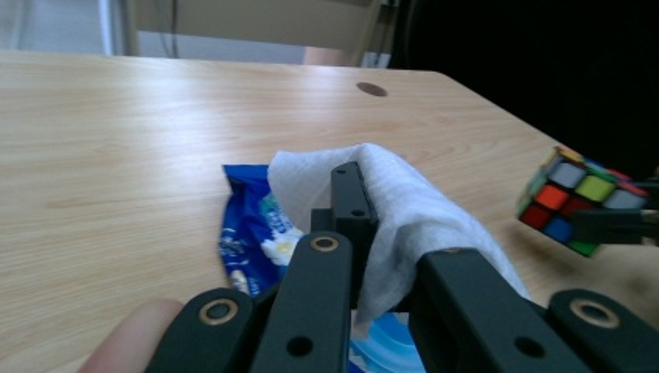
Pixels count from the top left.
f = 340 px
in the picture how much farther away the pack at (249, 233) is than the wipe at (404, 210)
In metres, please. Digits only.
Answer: 0.111
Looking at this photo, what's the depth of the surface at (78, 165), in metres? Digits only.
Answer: 0.228
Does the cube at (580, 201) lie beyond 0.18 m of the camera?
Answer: Yes.
